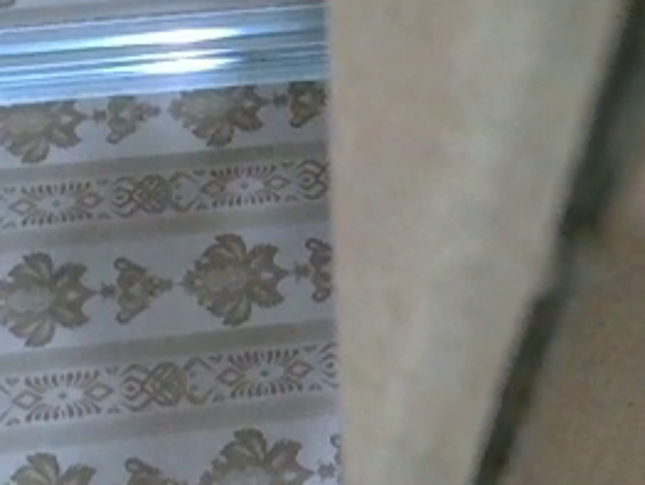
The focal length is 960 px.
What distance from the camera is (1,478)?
61.9cm

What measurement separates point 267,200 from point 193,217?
5.5 cm

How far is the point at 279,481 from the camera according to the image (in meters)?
0.625

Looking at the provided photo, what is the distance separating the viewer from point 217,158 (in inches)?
28.21

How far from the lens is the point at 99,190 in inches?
27.67

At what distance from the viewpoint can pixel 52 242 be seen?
686 mm

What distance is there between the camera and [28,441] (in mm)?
630

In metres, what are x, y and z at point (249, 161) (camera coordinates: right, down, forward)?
(-0.053, -0.060, 0.717)

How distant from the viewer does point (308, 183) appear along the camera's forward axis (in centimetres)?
71.1

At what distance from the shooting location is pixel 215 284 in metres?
0.677

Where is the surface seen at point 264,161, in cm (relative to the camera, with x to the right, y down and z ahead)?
(-4.2, -6.0, 71.7)

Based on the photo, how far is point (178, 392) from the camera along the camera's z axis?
2.118 ft

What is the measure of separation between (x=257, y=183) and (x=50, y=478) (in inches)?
9.84

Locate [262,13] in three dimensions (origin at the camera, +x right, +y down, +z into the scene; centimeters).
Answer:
(-4.4, -17.1, 72.7)
